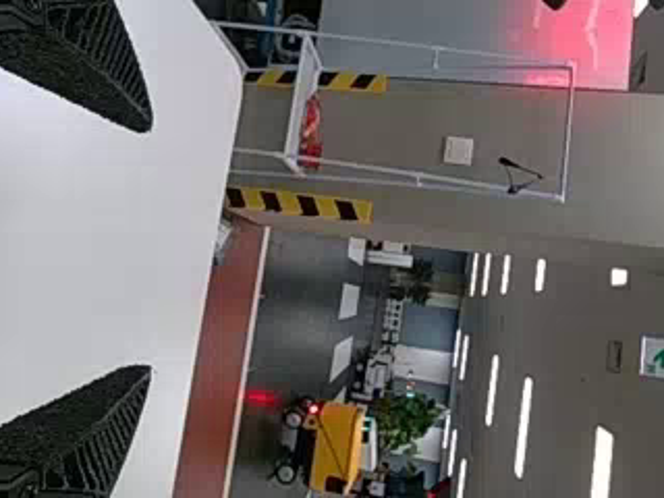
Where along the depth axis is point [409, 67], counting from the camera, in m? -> 2.15 m
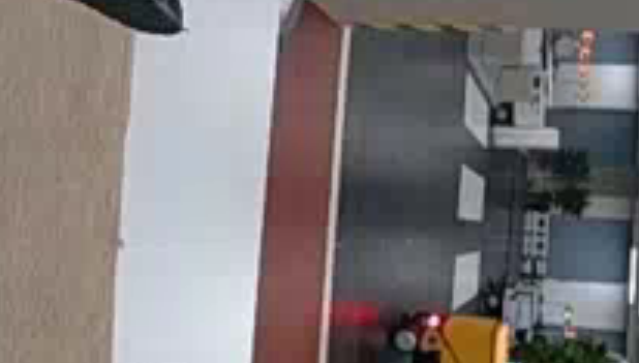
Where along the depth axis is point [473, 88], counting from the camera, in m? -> 7.16 m
